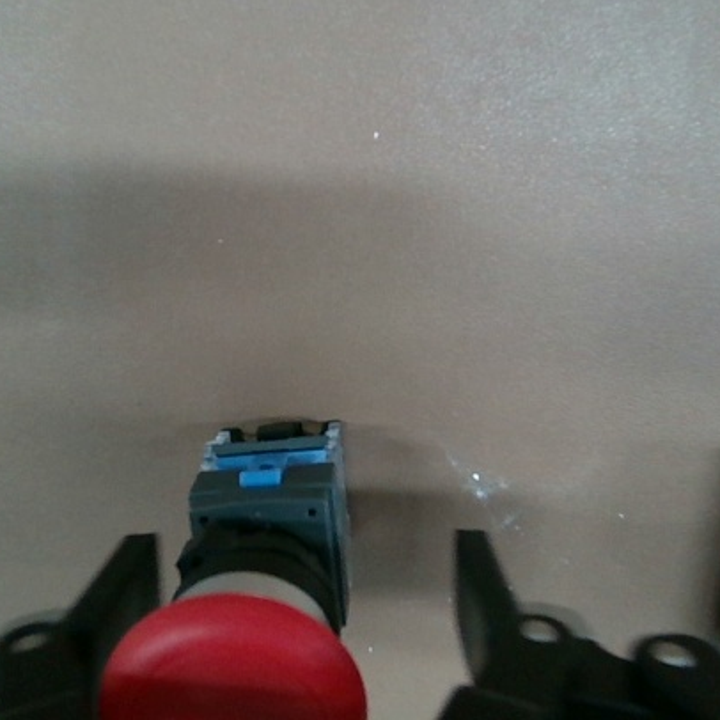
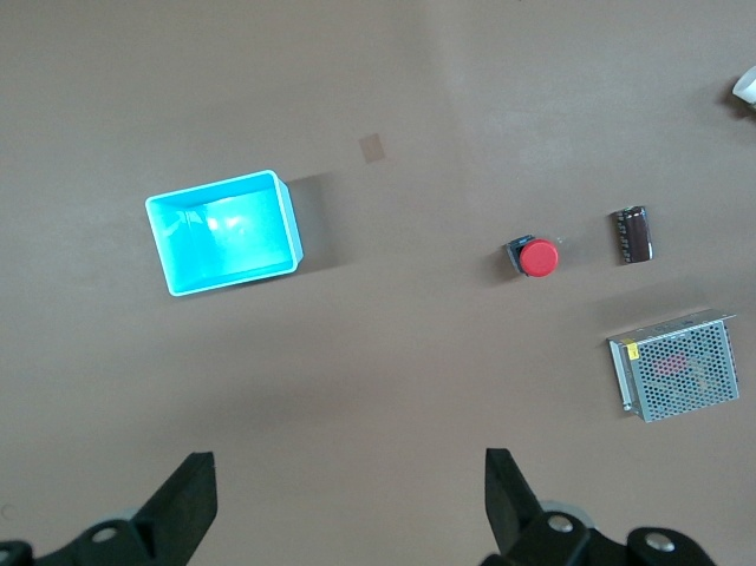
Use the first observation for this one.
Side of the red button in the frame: left.
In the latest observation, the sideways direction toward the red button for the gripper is right.
